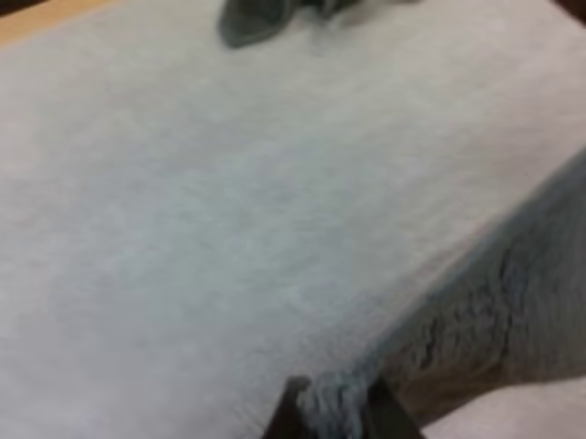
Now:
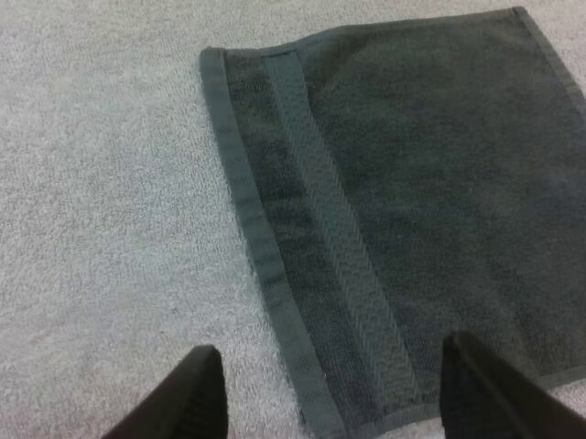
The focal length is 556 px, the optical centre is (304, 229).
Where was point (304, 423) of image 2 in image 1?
out of view
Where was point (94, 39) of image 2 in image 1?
out of view
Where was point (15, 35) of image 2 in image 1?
out of view
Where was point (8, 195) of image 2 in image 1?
out of view
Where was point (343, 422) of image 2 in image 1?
out of view
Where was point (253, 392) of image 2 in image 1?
out of view
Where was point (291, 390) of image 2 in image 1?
out of view
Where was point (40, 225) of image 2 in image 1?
out of view
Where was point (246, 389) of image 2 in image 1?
out of view
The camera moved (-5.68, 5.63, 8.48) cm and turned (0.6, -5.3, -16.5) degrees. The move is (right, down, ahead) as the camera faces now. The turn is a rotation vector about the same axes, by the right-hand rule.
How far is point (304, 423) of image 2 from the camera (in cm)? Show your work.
Match in image 1: out of view, so can't triangulate
Depth ≈ 29.9 cm
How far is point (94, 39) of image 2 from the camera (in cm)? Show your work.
Match in image 1: out of view, so can't triangulate
Depth ≈ 39.4 cm
